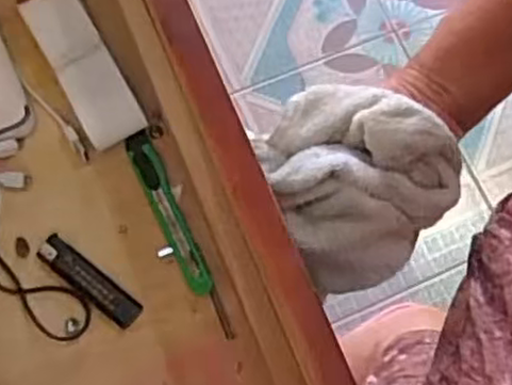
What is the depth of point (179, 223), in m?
0.489
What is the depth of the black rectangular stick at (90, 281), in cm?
48.1
